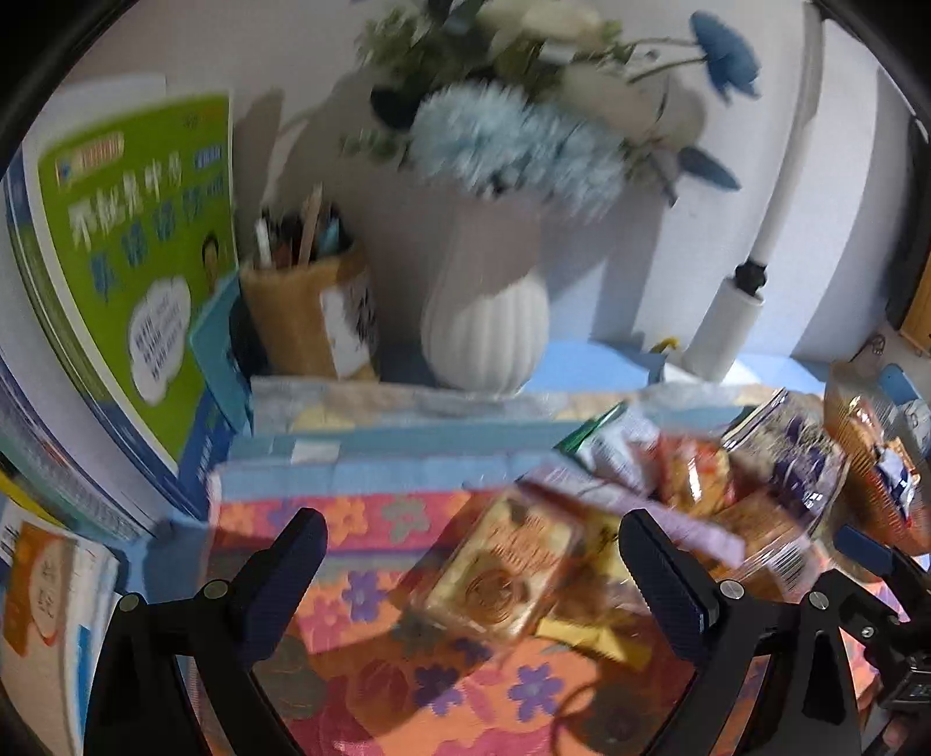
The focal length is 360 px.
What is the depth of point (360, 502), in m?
0.205
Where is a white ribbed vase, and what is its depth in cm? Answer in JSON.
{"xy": [486, 313], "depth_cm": 20.8}
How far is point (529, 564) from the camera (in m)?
0.158
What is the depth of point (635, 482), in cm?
20.4
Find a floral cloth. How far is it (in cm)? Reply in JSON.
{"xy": [379, 683], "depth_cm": 13.5}
